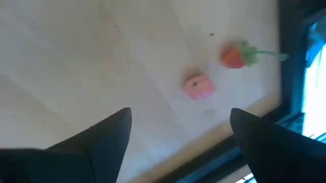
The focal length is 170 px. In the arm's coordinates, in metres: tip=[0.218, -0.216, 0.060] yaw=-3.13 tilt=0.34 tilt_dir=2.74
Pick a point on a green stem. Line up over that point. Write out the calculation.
Green stem: pixel (249, 53)
Where the gripper would land: (152, 78)
Offset right in the picture ≈ 0.103 m
Offset up in the picture ≈ 0.021 m
Picture right, in the arm's axes = (cos(yaw), sin(yaw)) = (cos(-3.13), sin(-3.13)) = (-1.000, -0.012)
Picture up, in the arm's axes = (-sin(yaw), cos(yaw)) = (0.012, -1.000)
Move = offset right × picture right + offset up × picture up = 0.103 × (-1.000, -0.012) + 0.021 × (0.012, -1.000) = (-0.103, -0.022) m
Goal = tip + move = (0.218, -0.216) + (-0.103, -0.022) = (0.115, -0.238) m
Distance to move = √((-0.103)² + (-0.022)²) = 0.105 m
Lined up before moving (within 0.02 m)? 0.105 ≥ 0.02, so no
